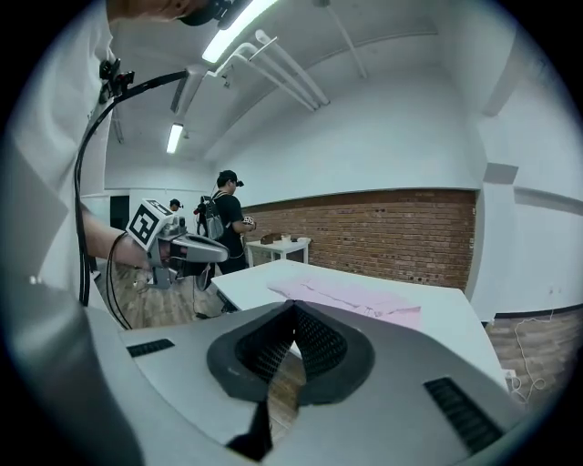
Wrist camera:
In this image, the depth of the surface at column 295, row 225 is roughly 7 feet.
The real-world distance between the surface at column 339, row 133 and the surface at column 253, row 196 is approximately 6 feet.
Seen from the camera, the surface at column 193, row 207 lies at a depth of 12 feet.
